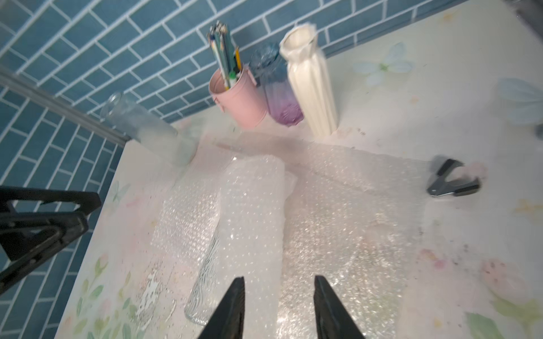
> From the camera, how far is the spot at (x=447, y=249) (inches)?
Roughly 10.0 in
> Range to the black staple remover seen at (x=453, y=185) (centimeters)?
Roughly 27.3 cm
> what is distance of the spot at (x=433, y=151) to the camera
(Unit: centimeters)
Roughly 30.6 cm
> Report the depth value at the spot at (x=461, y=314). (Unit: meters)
Roughly 0.227 m
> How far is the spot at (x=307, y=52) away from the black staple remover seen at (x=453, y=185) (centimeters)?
Roughly 27.0 cm
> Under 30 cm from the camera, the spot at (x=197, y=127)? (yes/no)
No
